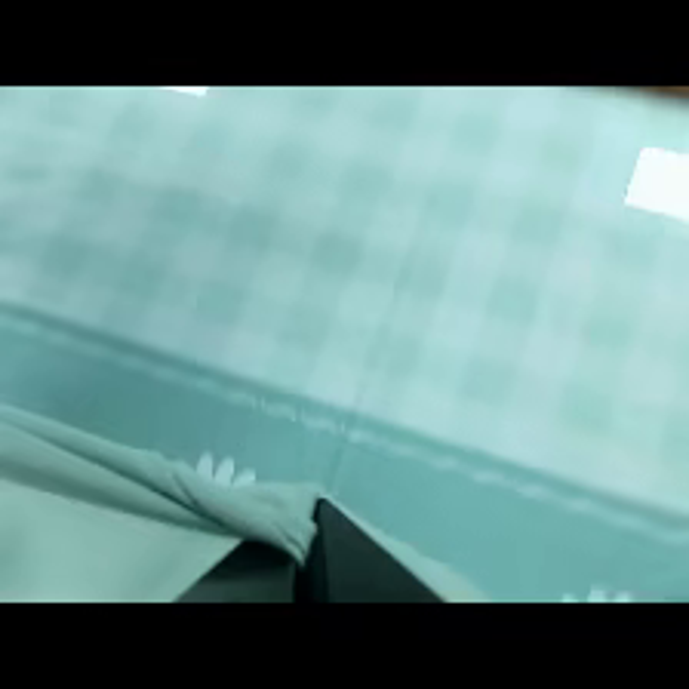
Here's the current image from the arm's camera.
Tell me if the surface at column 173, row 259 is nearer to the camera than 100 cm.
Yes.
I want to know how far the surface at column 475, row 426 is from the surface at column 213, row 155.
Around 34.1 cm.
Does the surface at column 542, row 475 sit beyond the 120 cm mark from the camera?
No.
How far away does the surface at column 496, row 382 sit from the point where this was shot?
Around 56.9 cm.
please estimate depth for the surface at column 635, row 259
Around 57.6 cm.
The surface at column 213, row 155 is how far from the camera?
Around 65.2 cm.
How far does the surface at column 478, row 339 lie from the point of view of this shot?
Around 58.1 cm.
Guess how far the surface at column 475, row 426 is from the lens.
Around 56.1 cm.
